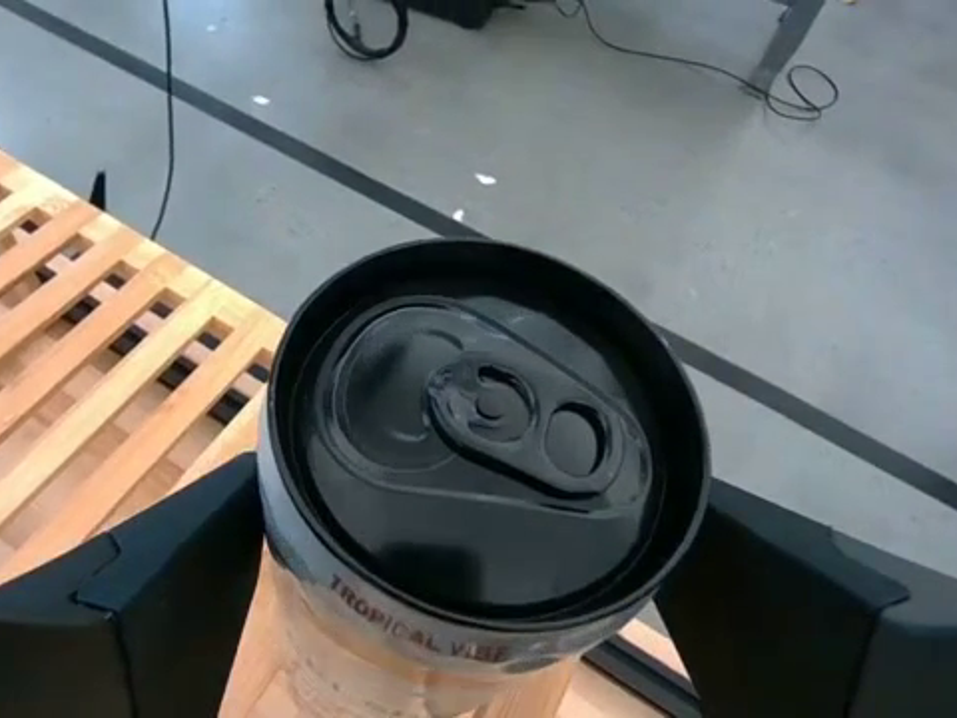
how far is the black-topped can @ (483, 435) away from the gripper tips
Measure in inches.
1.1 in
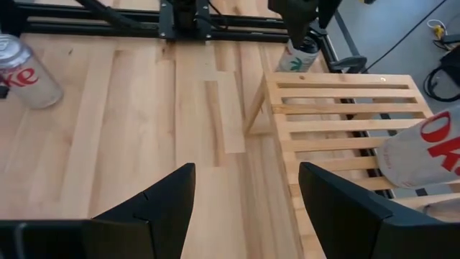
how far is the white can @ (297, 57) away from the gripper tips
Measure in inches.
13.6 in
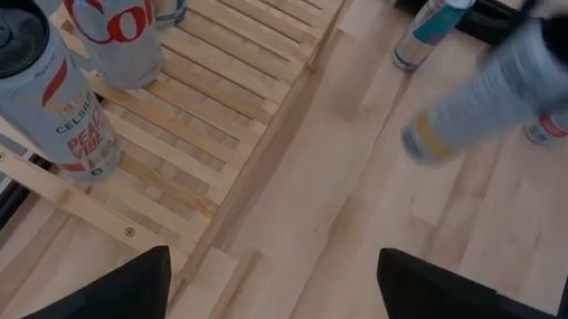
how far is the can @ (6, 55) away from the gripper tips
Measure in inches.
7.2 in
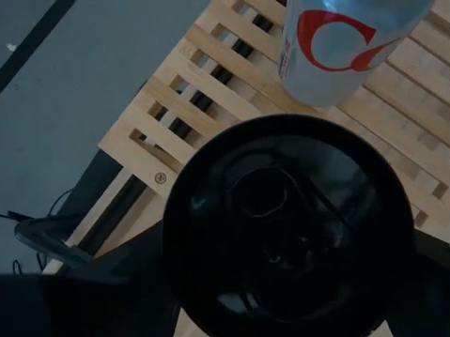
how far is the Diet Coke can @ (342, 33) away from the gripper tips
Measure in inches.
3.4 in
